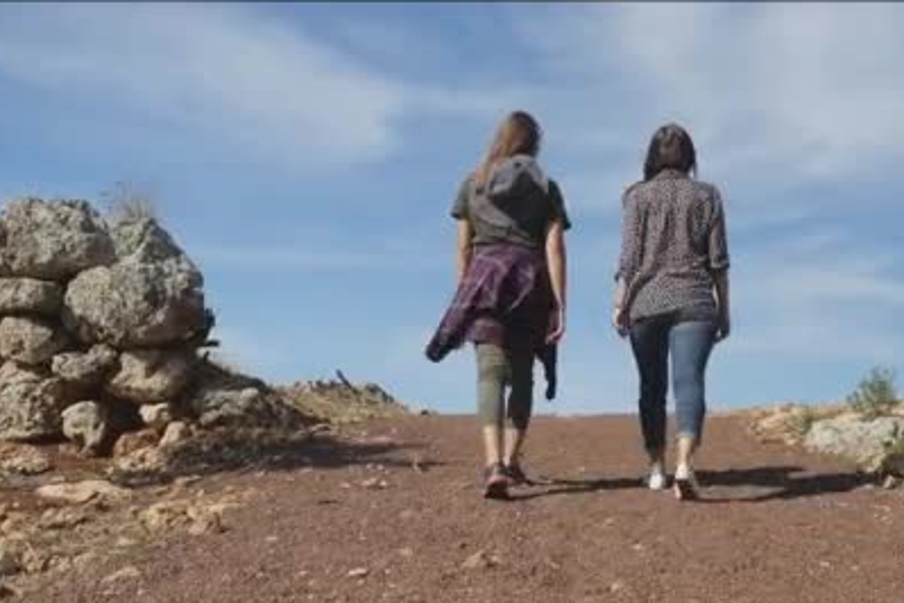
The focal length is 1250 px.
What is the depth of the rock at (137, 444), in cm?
884.4
